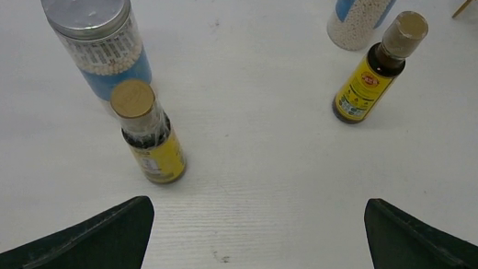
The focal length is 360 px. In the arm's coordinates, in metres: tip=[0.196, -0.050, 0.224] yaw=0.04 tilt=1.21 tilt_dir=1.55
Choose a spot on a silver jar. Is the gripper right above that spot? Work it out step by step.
Silver jar: pixel (85, 0)
Spot straight below the gripper: (234, 249)
Offset right in the picture ≈ -0.117 m
Offset up in the picture ≈ 0.154 m
Picture right, in the arm's axes = (cos(yaw), sin(yaw)) = (cos(0.04), sin(0.04)) = (0.999, 0.040)
Picture up, in the arm's axes = (-sin(yaw), cos(yaw)) = (-0.040, 0.999)
Move = offset right * picture right + offset up * picture up = -0.117 * (0.999, 0.040) + 0.154 * (-0.040, 0.999) = (-0.123, 0.149) m
Goal = tip + move = (0.196, -0.050) + (-0.123, 0.149) = (0.073, 0.099) m
Length of the move = sqrt((-0.123)^2 + 0.149^2) = 0.193 m
Lined up (within 0.02 m)? 0.193 >= 0.02, so no
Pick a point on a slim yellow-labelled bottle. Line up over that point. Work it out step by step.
Slim yellow-labelled bottle: pixel (150, 136)
Spot straight below the gripper: (234, 249)
Offset right in the picture ≈ -0.069 m
Offset up in the picture ≈ 0.070 m
Picture right, in the arm's axes = (cos(yaw), sin(yaw)) = (cos(0.04), sin(0.04)) = (0.999, 0.040)
Picture up, in the arm's axes = (-sin(yaw), cos(yaw)) = (-0.040, 0.999)
Move = offset right * picture right + offset up * picture up = -0.069 * (0.999, 0.040) + 0.070 * (-0.040, 0.999) = (-0.072, 0.067) m
Goal = tip + move = (0.196, -0.050) + (-0.072, 0.067) = (0.124, 0.017) m
Length of the move = sqrt((-0.072)^2 + 0.067^2) = 0.098 m
Lined up already (within 0.02 m)? 0.098 >= 0.02, so no
